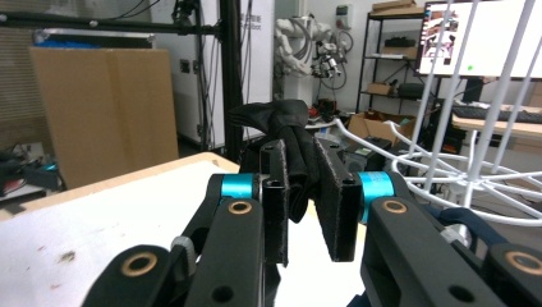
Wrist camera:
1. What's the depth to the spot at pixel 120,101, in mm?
I'd say 1789mm.
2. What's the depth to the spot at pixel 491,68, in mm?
I'd say 1309mm.
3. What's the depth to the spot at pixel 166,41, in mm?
I'd say 2331mm.
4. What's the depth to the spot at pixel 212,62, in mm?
I'd say 1503mm.
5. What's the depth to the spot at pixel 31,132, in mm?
I'd say 2018mm.
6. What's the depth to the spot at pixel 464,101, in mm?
I'd say 1459mm.
